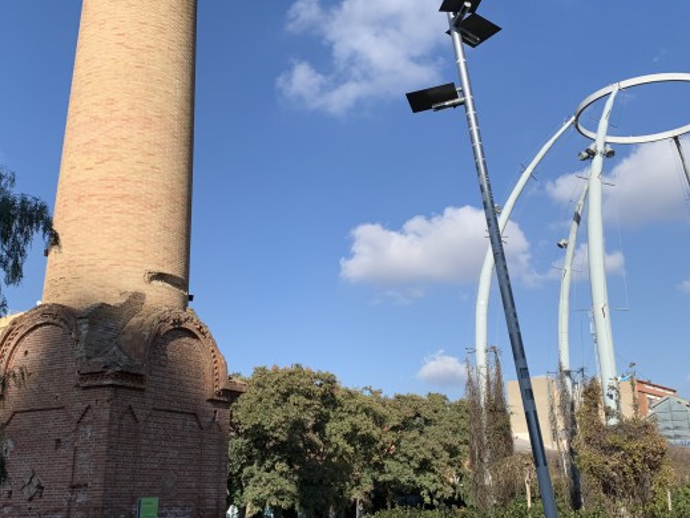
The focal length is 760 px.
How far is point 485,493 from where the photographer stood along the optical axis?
2073 cm

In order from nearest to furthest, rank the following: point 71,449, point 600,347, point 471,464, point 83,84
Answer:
1. point 71,449
2. point 83,84
3. point 471,464
4. point 600,347

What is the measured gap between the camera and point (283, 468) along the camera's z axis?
113 ft

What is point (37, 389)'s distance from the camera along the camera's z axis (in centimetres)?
1503

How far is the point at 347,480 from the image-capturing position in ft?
122

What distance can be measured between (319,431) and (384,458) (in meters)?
6.66

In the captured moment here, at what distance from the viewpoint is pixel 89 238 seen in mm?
15837

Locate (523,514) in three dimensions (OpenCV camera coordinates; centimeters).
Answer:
(450, 645, 1919)

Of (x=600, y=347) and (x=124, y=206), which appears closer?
(x=124, y=206)

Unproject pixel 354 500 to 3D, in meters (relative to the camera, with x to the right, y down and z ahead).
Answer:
(0.55, 13.60, 43.33)

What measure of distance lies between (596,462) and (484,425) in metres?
3.50

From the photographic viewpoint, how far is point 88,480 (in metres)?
13.8

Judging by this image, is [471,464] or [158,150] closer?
[158,150]

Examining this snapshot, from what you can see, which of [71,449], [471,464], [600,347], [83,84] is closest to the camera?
[71,449]

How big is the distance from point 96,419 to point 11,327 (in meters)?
3.05

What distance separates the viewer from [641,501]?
19.4m

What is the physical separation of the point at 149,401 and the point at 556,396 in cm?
2176

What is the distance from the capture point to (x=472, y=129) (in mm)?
8096

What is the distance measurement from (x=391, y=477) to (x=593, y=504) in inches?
849

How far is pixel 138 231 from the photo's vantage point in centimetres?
1605

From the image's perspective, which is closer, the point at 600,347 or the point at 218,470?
the point at 218,470

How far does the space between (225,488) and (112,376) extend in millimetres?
3957

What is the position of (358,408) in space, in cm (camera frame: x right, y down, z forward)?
(68, 740, 3785)
